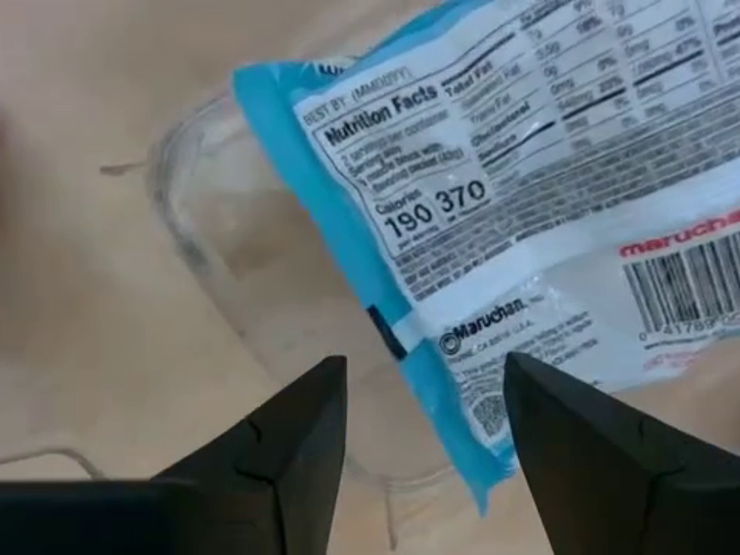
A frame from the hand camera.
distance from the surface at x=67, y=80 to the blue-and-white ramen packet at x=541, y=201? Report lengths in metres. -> 0.124 metres.
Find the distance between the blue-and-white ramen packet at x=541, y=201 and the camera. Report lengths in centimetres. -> 11.3 centimetres.
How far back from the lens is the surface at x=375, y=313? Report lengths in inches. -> 4.5 inches.
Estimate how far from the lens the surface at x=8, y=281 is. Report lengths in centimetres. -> 14.1 centimetres.
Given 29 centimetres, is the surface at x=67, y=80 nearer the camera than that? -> Yep.
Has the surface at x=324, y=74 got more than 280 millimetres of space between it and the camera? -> Nope.
